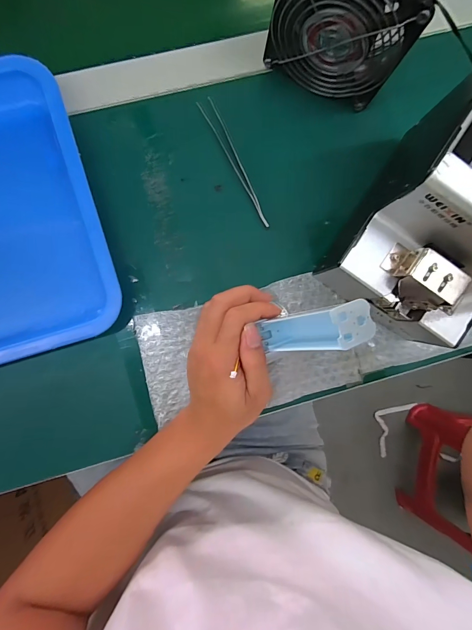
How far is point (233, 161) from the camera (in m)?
0.33
